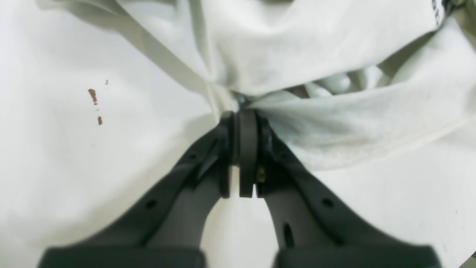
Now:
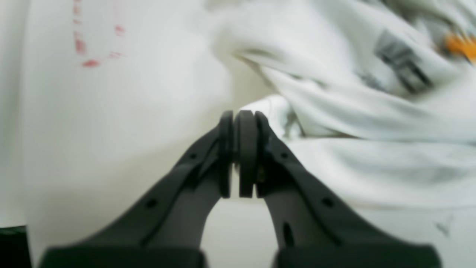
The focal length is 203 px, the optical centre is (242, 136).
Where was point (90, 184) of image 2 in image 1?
out of view
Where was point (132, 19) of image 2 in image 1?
out of view
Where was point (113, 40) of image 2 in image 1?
out of view
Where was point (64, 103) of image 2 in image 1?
out of view
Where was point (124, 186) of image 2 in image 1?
out of view
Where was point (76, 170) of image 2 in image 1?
out of view
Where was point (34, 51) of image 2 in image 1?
out of view
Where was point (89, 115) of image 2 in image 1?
out of view
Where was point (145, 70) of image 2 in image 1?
out of view
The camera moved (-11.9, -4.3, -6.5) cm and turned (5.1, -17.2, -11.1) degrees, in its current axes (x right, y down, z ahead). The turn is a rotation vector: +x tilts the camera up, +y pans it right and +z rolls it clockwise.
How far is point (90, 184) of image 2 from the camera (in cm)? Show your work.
Match in image 1: out of view, so can't triangulate
Estimated depth ≈ 27.7 cm
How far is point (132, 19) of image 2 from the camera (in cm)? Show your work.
Match in image 1: out of view, so can't triangulate
Estimated depth ≈ 29.4 cm
